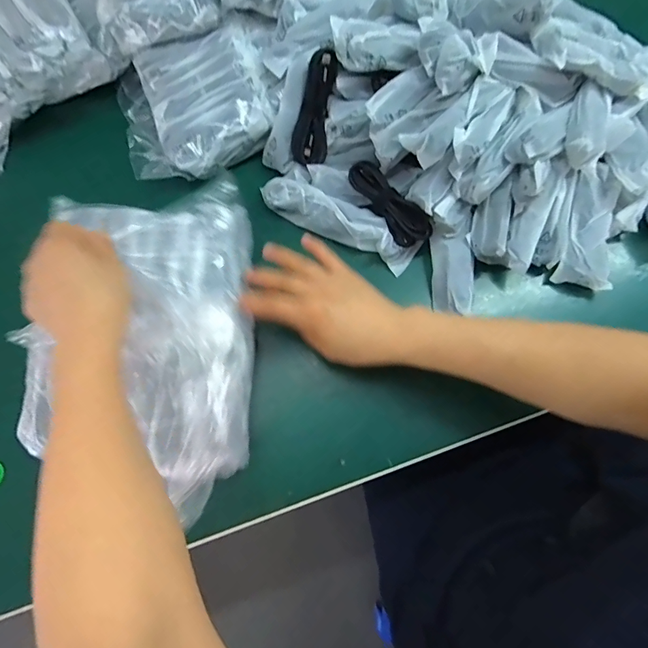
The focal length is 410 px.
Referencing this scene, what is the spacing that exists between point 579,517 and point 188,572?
315 mm

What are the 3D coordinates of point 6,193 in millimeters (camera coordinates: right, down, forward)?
(-606, -250, 790)

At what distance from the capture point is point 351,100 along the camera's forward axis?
1.431ft

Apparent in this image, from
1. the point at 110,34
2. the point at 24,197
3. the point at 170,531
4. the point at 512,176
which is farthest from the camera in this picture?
the point at 24,197

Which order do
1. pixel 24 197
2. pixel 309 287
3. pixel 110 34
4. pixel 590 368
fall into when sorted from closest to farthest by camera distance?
pixel 590 368 < pixel 309 287 < pixel 110 34 < pixel 24 197

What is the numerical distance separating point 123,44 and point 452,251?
43.8cm

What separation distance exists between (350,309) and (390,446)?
143mm

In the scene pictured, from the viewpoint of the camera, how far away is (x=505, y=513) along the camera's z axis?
44.6cm

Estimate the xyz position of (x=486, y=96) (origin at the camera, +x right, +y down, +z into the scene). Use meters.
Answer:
(0.162, -0.227, 0.412)

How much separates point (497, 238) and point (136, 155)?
40.1 cm

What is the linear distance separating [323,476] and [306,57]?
0.43 meters

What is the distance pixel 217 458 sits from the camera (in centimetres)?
34.9

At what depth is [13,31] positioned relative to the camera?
17.27 inches

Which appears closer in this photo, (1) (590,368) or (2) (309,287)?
(1) (590,368)

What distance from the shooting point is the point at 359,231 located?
438 mm

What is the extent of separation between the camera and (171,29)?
0.46 metres

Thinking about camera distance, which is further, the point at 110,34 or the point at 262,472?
the point at 110,34

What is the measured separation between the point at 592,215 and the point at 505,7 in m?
0.22

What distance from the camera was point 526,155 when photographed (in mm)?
393

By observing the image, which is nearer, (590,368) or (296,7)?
(590,368)

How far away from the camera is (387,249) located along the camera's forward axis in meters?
0.43

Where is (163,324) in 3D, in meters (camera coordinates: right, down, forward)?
(-0.144, 0.001, 0.372)

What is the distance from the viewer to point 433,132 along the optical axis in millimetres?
403
